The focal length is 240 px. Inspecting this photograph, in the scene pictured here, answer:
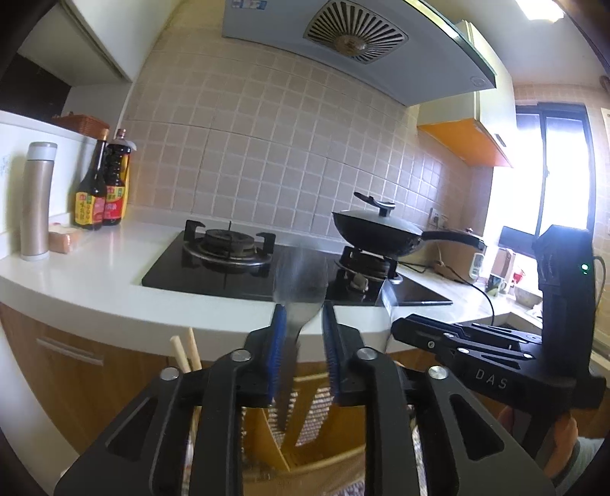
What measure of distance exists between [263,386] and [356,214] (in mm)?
611

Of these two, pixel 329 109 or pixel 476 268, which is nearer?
pixel 329 109

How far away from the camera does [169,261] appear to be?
0.389 metres

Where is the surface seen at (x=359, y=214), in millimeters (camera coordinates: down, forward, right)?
(-110, 643, 154)

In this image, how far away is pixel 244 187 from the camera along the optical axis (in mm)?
775

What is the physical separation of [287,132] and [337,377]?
849mm

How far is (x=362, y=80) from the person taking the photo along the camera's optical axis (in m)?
0.783

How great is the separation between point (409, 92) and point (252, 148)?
0.719 m

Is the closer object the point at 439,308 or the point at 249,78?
the point at 439,308

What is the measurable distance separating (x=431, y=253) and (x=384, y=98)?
2.608 feet

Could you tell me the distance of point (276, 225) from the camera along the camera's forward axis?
0.852 meters

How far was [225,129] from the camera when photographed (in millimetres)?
693

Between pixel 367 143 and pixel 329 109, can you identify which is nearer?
pixel 329 109

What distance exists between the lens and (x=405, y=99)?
2.736 ft

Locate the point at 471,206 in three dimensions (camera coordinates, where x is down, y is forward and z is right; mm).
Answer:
(-281, 1142, 1014)

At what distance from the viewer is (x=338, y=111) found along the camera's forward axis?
80.4cm

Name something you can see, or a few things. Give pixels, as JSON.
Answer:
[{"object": "spoon", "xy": [299, 290]}, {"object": "yellow basket", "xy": [267, 439]}]

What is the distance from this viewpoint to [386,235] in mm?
570
